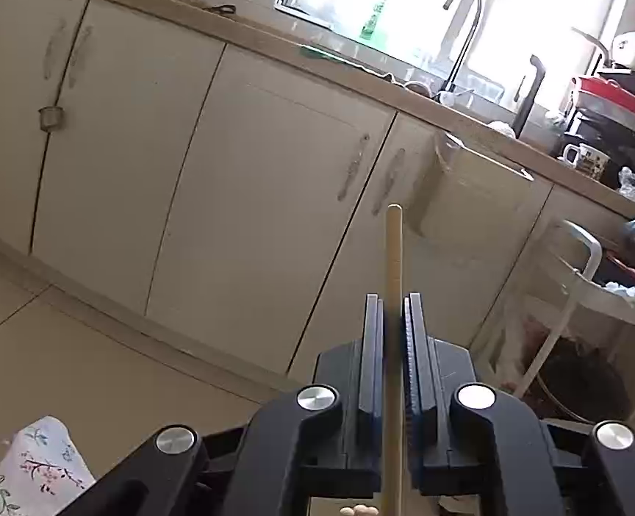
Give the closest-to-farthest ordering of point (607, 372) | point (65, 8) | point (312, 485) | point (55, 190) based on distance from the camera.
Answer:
point (312, 485), point (65, 8), point (607, 372), point (55, 190)

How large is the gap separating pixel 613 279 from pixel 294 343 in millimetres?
687

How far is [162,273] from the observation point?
3.235 ft

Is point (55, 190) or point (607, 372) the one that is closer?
point (607, 372)

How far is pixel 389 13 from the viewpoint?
1.25 meters

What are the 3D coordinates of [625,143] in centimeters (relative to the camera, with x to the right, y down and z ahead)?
(85.4, -30.0, 102.3)

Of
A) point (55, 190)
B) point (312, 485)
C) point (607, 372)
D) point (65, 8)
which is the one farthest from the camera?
point (55, 190)

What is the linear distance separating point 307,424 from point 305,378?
1.01 metres

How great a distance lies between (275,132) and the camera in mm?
853

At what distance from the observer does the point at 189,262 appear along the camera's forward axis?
3.179 ft

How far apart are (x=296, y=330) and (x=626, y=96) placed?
3.387 ft

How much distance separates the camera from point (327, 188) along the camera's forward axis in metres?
0.88

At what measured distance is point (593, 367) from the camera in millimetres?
831

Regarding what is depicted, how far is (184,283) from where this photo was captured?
98.9 centimetres

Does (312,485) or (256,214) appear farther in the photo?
(256,214)

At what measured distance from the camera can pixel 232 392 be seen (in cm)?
104.1

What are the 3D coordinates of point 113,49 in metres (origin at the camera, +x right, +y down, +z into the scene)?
(-0.449, -0.416, 0.817)

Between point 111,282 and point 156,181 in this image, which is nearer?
point 156,181

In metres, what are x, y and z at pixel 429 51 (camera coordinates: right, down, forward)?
(0.343, -0.646, 1.286)

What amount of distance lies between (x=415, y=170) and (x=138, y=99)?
590 millimetres

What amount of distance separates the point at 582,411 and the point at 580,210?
1.420ft

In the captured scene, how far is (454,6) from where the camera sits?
1214mm

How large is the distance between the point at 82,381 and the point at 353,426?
38.39 inches
